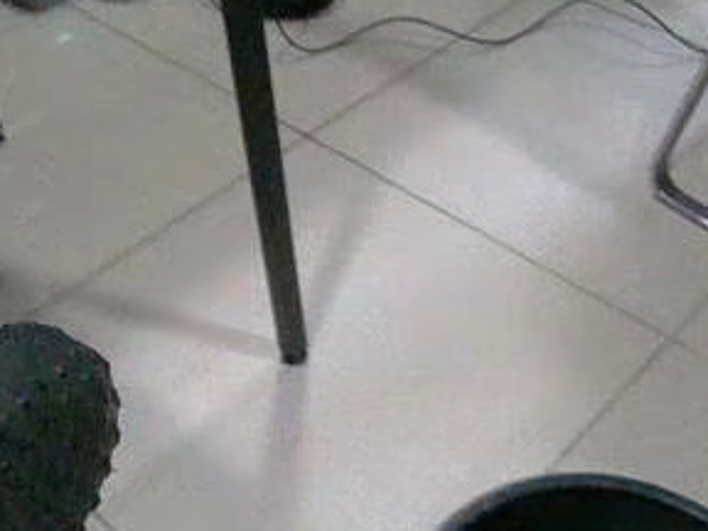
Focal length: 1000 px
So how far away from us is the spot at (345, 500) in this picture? I'd say 918 mm.
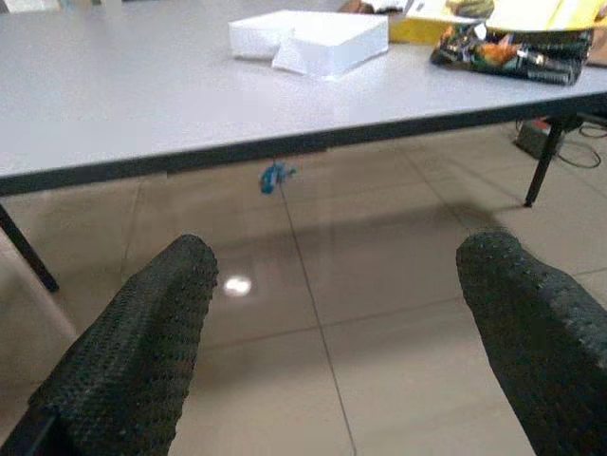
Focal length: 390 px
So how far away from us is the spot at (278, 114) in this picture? I'd say 330 mm.
